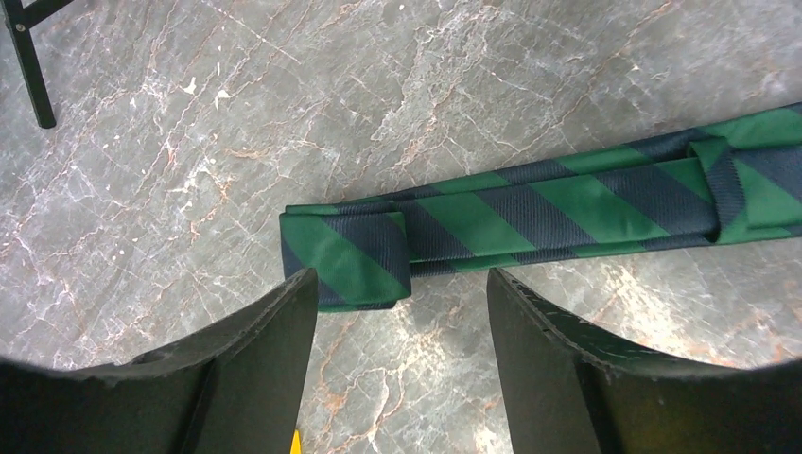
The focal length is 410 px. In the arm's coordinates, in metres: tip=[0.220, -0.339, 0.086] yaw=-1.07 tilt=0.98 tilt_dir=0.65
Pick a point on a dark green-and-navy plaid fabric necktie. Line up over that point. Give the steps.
Dark green-and-navy plaid fabric necktie: at (697, 186)
Going straight down, the gripper lands at: (432, 274)
Gap right in the image ≈ 0.122 m
Gap up in the image ≈ 0.038 m
Image right, in the arm's axes = (cos(yaw), sin(yaw)) = (cos(-1.07), sin(-1.07)) = (0.480, -0.877)
Image up, in the arm's axes = (-sin(yaw), cos(yaw)) = (0.877, 0.480)
Move = gap right * image right + gap up * image up = 0.122 * (0.480, -0.877) + 0.038 * (0.877, 0.480) = (0.092, -0.089) m
Goal = tip + move = (0.220, -0.339) + (0.092, -0.089) = (0.312, -0.428) m
Length of the move = sqrt(0.092^2 + (-0.089)^2) = 0.128 m
Lined up before the move (within 0.02 m)? 0.128 >= 0.02, so no
